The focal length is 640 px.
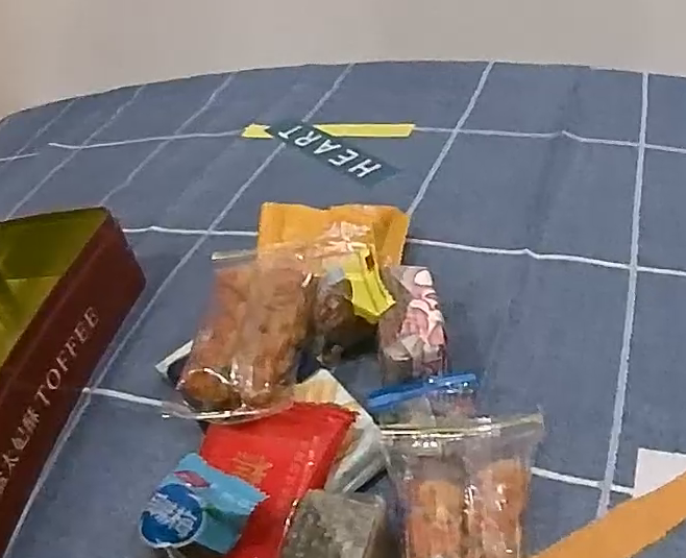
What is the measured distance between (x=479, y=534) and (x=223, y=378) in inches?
4.41

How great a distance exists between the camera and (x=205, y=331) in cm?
26.2

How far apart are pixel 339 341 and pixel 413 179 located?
14.5 centimetres

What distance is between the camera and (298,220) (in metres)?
0.32

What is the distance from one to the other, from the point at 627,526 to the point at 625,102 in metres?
0.33

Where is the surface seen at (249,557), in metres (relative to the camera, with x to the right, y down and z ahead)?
(-0.033, 0.088, 0.193)

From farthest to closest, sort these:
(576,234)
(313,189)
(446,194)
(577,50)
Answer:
(577,50) → (313,189) → (446,194) → (576,234)

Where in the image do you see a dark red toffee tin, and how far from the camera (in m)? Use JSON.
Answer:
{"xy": [19, 397], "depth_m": 0.269}

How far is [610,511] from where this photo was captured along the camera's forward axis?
19.5 centimetres

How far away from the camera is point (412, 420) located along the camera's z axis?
0.22 meters

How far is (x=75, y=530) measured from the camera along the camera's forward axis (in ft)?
0.81

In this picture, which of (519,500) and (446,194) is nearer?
(519,500)

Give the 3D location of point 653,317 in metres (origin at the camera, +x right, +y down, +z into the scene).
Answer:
(0.135, 0.015, 0.258)

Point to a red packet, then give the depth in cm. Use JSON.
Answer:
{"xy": [279, 470], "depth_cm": 21.0}

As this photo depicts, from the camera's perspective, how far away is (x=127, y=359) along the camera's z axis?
0.32m

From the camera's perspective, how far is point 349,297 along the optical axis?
0.869 ft

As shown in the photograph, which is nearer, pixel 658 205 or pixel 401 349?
pixel 401 349

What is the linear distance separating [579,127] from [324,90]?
0.718ft

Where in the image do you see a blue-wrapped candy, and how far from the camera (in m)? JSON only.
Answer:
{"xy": [186, 512], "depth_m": 0.184}

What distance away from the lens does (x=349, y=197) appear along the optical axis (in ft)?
1.26
